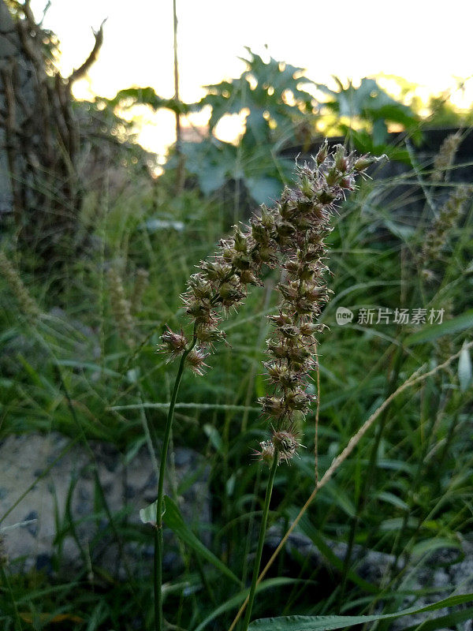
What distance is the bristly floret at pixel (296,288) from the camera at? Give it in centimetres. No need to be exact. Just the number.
21

